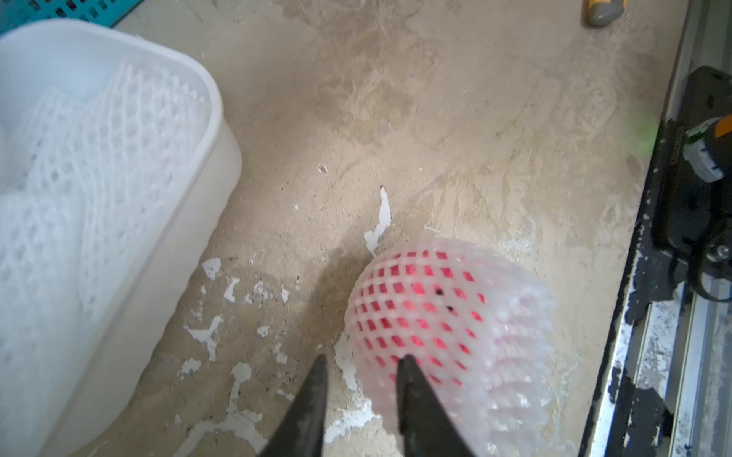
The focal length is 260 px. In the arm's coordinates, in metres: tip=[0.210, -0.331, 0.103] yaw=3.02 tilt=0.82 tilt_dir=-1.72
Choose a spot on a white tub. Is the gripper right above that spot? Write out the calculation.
White tub: at (67, 54)
Going straight down, the gripper lands at: (360, 348)
Gap right in the picture ≈ -0.205 m
Gap up in the picture ≈ 0.180 m
Picture right, in the arm's axes = (cos(yaw), sin(yaw)) = (cos(3.02), sin(3.02)) = (-0.993, 0.121)
Picture up, in the arm's axes = (-sin(yaw), cos(yaw)) = (-0.121, -0.993)
Move = gap right * picture right + gap up * picture up = -0.205 * (-0.993, 0.121) + 0.180 * (-0.121, -0.993) = (0.182, -0.204) m
Goal = tip + move = (0.210, -0.331) + (0.182, -0.204) = (0.392, -0.535) m
Distance to move = sqrt(0.182^2 + (-0.204)^2) = 0.273 m
Lined up (within 0.02 m)? 0.273 >= 0.02, so no
